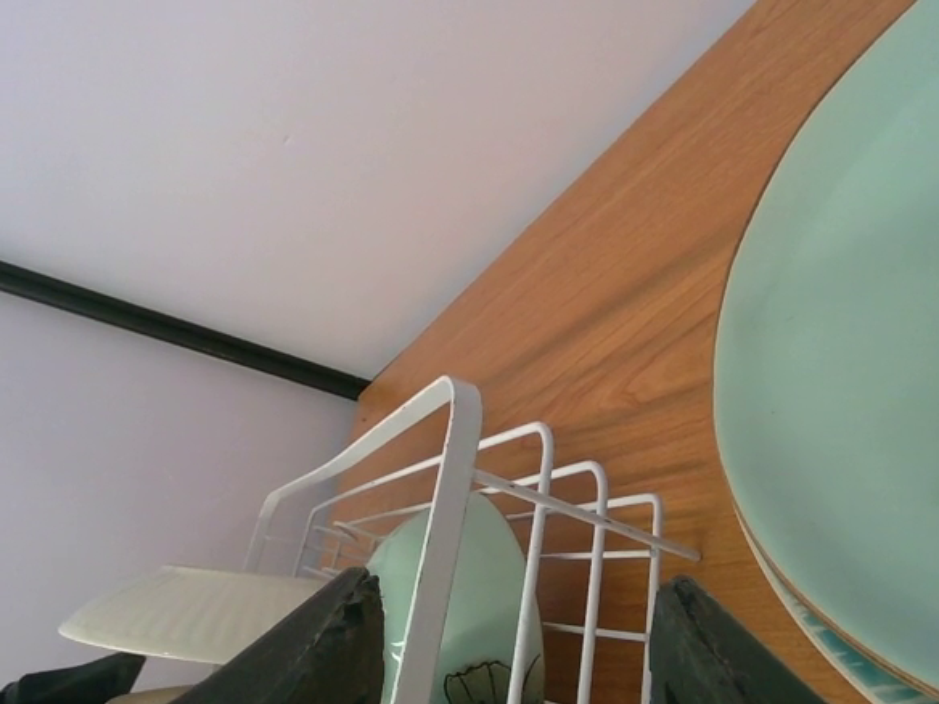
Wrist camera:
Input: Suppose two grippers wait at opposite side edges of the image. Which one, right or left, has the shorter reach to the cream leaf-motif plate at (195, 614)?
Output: left
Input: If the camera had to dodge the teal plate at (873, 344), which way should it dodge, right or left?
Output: left
